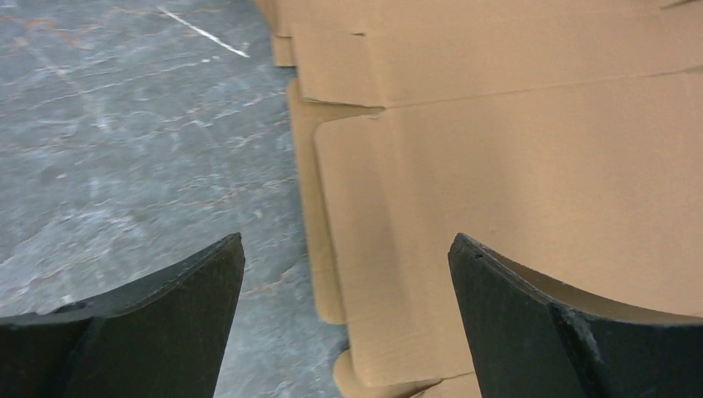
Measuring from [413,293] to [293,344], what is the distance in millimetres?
81

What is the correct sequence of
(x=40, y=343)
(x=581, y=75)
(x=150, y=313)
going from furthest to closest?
(x=581, y=75), (x=150, y=313), (x=40, y=343)

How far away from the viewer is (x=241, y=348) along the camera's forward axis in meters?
0.214

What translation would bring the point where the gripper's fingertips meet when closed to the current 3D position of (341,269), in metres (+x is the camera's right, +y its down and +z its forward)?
(-0.003, 0.024, 0.063)

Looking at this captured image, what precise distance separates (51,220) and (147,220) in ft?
0.177

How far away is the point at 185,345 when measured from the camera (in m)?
0.096

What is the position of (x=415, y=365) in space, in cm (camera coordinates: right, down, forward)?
(4.0, 10.1, 21.8)

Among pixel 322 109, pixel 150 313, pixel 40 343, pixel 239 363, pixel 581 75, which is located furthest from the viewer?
pixel 581 75

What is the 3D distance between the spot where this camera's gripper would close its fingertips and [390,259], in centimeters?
8.5

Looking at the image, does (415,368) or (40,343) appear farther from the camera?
(415,368)

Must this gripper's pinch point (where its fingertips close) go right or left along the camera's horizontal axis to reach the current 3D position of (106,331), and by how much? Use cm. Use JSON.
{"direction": "left", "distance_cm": 4.3}

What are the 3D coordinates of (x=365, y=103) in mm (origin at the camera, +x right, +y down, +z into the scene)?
(11, -66, 244)

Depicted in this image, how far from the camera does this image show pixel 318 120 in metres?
0.235

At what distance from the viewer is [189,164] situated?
0.229 metres

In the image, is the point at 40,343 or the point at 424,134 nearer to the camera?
the point at 40,343

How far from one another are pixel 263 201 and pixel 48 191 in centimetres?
12.8

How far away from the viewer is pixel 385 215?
0.233 metres

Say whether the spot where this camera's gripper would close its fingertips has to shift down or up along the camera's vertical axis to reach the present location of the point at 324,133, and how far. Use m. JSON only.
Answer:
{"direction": "up", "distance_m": 0.059}

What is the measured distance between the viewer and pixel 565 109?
0.268m

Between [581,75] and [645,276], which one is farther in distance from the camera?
[581,75]

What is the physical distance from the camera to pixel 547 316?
7.6 centimetres

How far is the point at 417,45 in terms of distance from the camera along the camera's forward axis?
0.862 feet

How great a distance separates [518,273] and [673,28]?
13.35 inches

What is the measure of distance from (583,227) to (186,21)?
313mm

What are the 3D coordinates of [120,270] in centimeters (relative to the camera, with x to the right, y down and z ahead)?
(-13.7, 4.2, 21.3)

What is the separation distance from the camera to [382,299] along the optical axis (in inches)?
8.72
